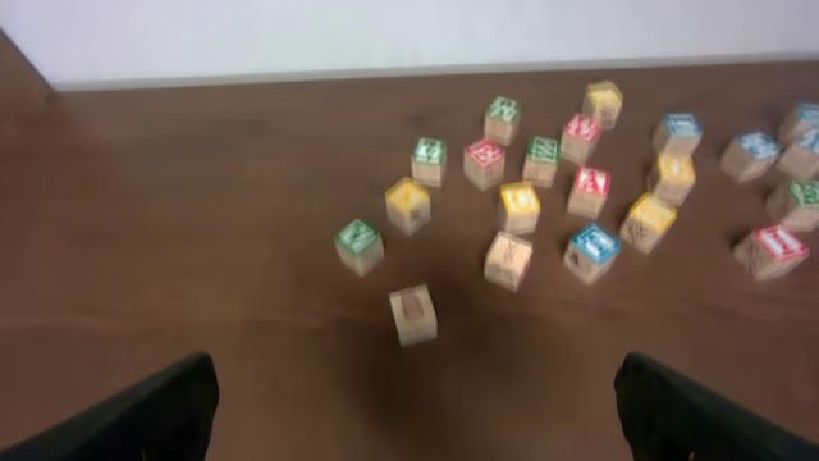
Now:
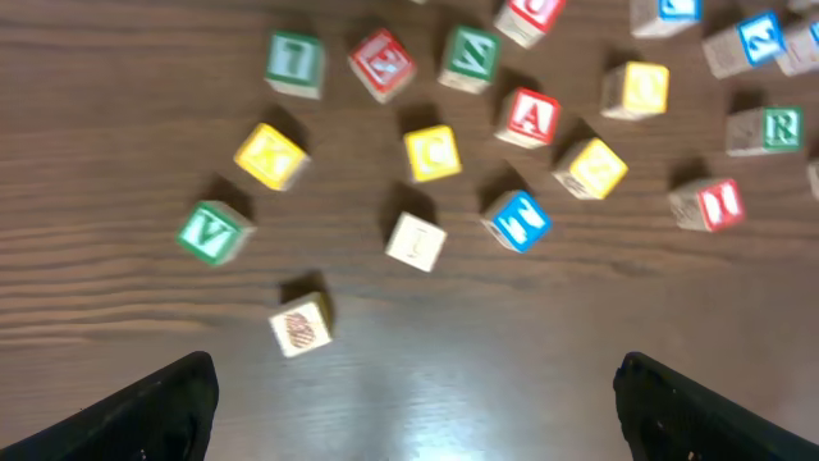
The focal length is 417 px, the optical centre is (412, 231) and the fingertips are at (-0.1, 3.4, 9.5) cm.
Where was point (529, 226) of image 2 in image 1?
[602, 243]
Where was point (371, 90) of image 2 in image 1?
[475, 180]
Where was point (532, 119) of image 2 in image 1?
[592, 179]
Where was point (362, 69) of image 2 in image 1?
[471, 152]
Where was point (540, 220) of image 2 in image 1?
[611, 241]
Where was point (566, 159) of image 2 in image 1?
[626, 217]
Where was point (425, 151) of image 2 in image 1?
[514, 196]
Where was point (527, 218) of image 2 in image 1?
[600, 238]
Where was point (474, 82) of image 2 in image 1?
[546, 167]
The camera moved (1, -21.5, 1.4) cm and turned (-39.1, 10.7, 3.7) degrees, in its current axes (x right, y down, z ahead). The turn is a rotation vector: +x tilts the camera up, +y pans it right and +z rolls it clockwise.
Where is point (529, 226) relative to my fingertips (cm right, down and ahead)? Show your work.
Same point in image 1: (602, 243)
Lens distortion: small
With the camera's turn undone = (602, 243) rotated by (39.1, -10.7, -3.7) degrees = (537, -91)
Parallax in y = -91 - 226 = -317 px
Pixels from centre = -91 - 231 = -322 px
Depth = (focal length * move down - pixels from centre * move ahead) / parallax = (417 * (-21.5) - (-322) * 1.4) / (-317) = (-8965.5 - (-450.8)) / (-317) = -8514.7 / (-317) = 26.9 cm
Right of the camera = (x - centre x) * depth / focal length = (529 - 412) * 26.9 / 417 = 7.5 cm
Down from the camera = (y - centre y) * depth / focal length = (226 - 231) * 26.9 / 417 = -0.3 cm
Offset = (right, down, depth) - fingertips = (7.5, -0.3, 26.9) - (-0.1, 3.4, 9.5) = (7.6, -3.7, 17.4) cm
If I closed now, would that point be between the fingertips? no
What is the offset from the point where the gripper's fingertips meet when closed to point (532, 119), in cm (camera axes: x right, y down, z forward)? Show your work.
Same point in image 1: (592, 179)
Lens distortion: small
With the camera's turn undone = (592, 179) rotated by (39.1, -10.7, -3.7) degrees = (541, -199)
Parallax in y = -199 - 119 = -318 px
Pixels from centre = -199 - 231 = -430 px
Depth = (focal length * move down - pixels from centre * move ahead) / parallax = (417 * (-21.5) - (-430) * 1.4) / (-318) = (-8965.5 - (-602)) / (-318) = -8363.5 / (-318) = 26.3 cm
Right of the camera = (x - centre x) * depth / focal length = (532 - 412) * 26.3 / 417 = 7.6 cm
Down from the camera = (y - centre y) * depth / focal length = (119 - 231) * 26.3 / 417 = -7.1 cm
Offset = (right, down, depth) - fingertips = (7.6, -7.1, 26.3) - (-0.1, 3.4, 9.5) = (7.7, -10.5, 16.8) cm
If I closed now, would that point be between the fingertips? no
